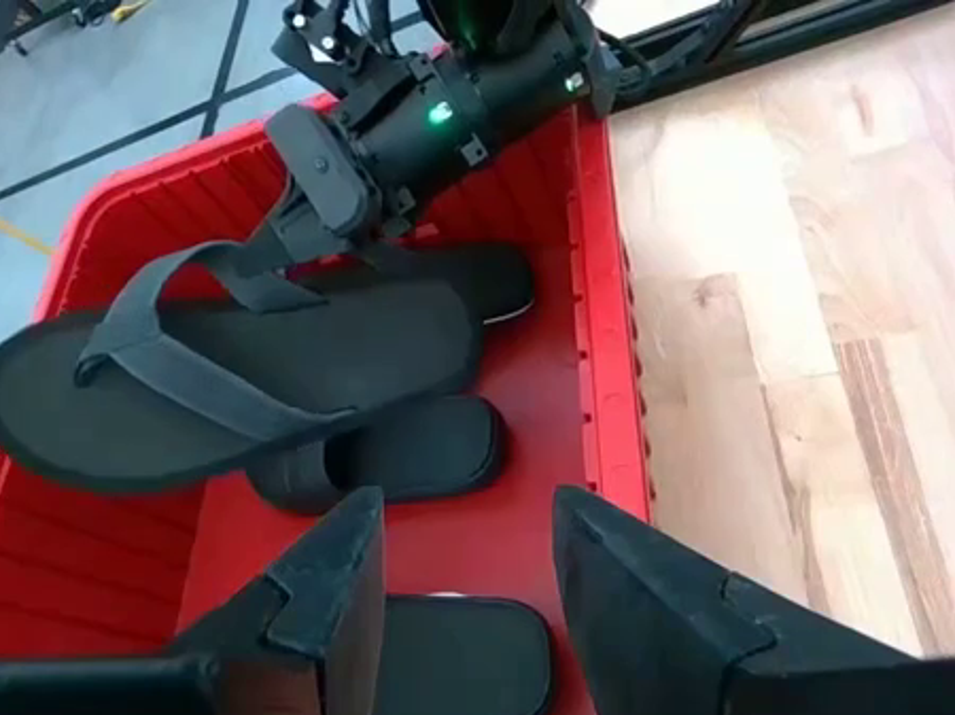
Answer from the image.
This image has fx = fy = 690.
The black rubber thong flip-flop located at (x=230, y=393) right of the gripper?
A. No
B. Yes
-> A.
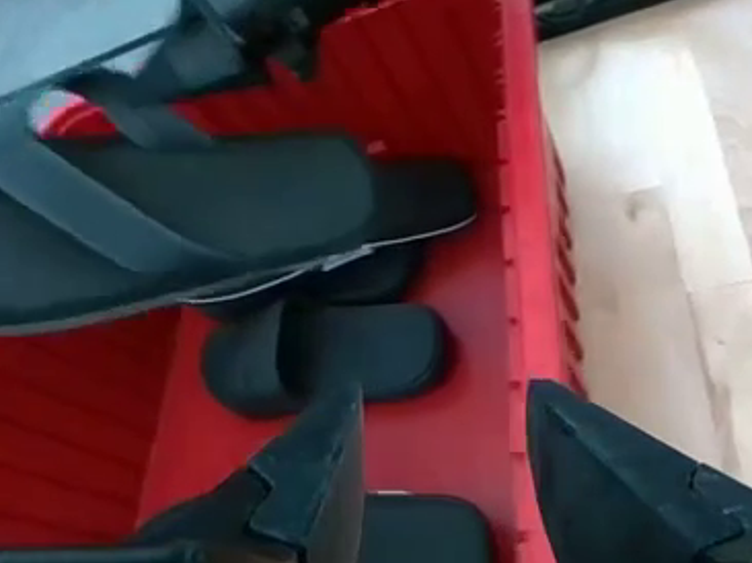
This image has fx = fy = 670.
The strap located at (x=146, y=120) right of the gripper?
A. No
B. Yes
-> A.
